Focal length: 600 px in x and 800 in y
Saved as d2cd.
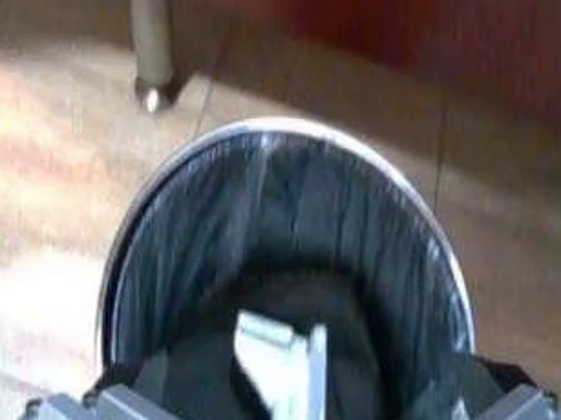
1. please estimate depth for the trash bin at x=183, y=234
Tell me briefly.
Close to 44.4 centimeters.
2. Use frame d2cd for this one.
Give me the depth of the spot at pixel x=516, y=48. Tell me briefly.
Its depth is about 52.9 centimeters.
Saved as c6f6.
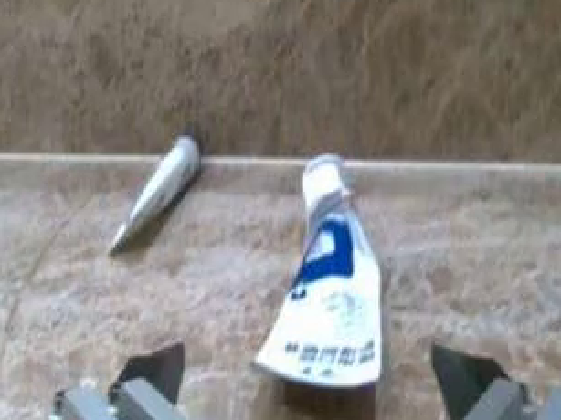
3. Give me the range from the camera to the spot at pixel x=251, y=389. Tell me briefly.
It's 25.3 centimeters away.
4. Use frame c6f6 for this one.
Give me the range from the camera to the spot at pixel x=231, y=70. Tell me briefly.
Maybe 42.2 centimeters.
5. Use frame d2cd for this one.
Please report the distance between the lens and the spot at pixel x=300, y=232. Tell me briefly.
I'd estimate 49.0 centimeters.
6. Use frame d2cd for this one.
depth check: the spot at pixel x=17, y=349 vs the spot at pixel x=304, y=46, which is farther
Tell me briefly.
It's the spot at pixel x=304, y=46.
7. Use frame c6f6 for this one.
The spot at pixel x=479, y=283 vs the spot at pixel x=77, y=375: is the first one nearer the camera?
no
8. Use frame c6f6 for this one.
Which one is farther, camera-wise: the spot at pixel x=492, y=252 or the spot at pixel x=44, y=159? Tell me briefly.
The spot at pixel x=44, y=159 is further away.
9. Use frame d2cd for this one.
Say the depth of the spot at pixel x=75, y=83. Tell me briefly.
Depth: 76.7 centimeters.
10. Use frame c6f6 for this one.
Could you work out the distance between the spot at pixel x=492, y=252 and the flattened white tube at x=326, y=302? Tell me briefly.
About 11.6 centimeters apart.
